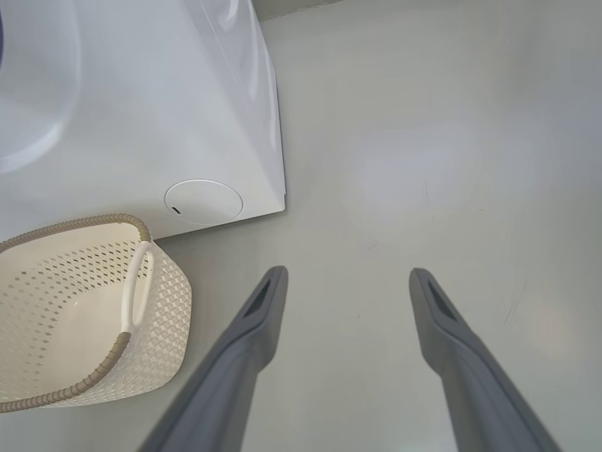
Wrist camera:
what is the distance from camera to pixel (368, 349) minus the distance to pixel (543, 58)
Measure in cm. -17.3 cm
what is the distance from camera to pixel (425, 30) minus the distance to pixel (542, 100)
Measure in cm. 18.9 cm
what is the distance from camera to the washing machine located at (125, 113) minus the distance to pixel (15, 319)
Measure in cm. -14.5 cm
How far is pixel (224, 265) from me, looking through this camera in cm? 51.4 cm
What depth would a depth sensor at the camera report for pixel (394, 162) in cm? 52.8 cm
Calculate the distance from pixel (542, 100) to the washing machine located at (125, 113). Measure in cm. 66.5 cm
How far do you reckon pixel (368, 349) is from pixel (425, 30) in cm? 73.7 cm
